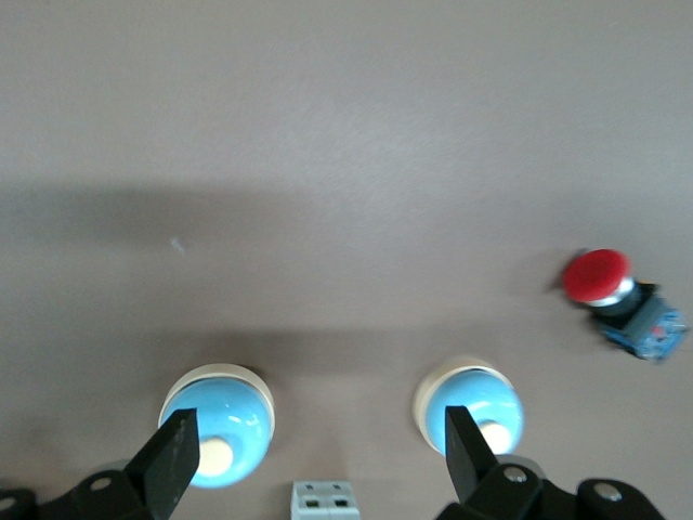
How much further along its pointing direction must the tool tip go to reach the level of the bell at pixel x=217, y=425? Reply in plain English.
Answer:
The approach-axis offset between the TCP and the bell at pixel x=217, y=425 is 40mm.
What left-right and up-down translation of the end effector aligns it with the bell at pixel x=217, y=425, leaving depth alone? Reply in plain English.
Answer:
To center the bell at pixel x=217, y=425 on the tool axis, the gripper moves 54mm left and 26mm down.
